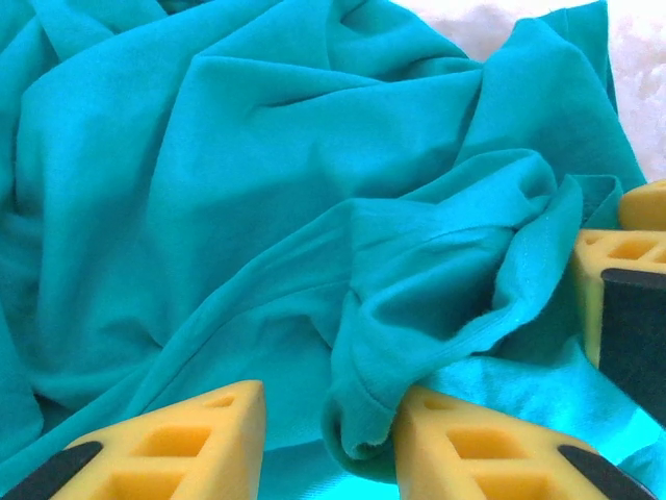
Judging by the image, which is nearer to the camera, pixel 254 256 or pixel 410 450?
pixel 410 450

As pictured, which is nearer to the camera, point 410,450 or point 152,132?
point 410,450

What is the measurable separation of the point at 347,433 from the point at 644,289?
7.5 cm

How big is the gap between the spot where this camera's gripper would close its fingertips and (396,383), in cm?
2.3

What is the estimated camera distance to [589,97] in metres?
0.170

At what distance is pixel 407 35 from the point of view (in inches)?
7.02

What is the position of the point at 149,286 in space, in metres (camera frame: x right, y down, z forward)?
(-0.063, 0.012, 0.145)

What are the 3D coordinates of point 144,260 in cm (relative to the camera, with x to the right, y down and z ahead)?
(-6.5, 0.3, 14.5)

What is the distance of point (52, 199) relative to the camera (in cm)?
13.1

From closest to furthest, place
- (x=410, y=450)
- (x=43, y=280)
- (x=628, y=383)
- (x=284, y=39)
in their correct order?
(x=410, y=450) → (x=628, y=383) → (x=43, y=280) → (x=284, y=39)

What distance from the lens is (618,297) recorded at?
10.0 centimetres

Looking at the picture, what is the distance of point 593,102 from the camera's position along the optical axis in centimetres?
17.0

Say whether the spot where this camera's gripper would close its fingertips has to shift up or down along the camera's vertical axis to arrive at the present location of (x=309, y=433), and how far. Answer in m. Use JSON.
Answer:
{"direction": "down", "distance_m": 0.022}

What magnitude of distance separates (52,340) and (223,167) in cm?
8.1

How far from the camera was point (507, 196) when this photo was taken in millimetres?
124

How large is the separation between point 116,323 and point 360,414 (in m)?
0.100

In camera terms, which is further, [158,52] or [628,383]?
[158,52]

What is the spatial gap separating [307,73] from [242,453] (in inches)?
5.10

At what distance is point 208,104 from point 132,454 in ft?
0.378

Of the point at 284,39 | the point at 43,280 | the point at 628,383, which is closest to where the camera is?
the point at 628,383

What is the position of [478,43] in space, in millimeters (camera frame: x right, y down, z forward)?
(87, -120, 232)

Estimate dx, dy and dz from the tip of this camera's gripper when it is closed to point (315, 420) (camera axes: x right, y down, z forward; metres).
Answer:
(-0.004, 0.019, 0.037)

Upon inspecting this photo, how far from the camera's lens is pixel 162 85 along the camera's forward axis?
0.144 metres

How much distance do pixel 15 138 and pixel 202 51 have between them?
0.070 m

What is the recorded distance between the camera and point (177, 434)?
0.072 meters

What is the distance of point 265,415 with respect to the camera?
0.313ft

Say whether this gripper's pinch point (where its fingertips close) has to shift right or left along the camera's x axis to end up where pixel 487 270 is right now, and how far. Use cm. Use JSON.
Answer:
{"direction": "right", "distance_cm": 4.3}
